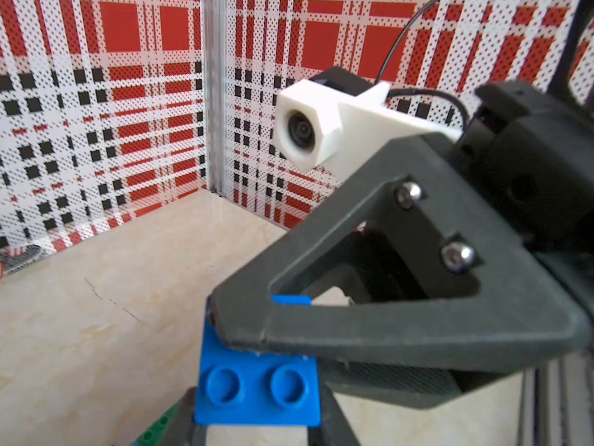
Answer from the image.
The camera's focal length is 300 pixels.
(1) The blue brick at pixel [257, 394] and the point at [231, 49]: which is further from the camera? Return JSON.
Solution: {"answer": "point at [231, 49]"}
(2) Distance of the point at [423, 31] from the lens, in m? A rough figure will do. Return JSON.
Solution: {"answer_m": 0.48}
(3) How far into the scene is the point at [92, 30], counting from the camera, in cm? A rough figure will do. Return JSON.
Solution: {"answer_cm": 47}
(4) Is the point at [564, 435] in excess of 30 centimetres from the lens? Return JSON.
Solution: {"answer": true}
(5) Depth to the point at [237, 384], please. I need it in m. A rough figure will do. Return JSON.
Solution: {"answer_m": 0.08}
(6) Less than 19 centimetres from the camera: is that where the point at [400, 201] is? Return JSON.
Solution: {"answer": true}
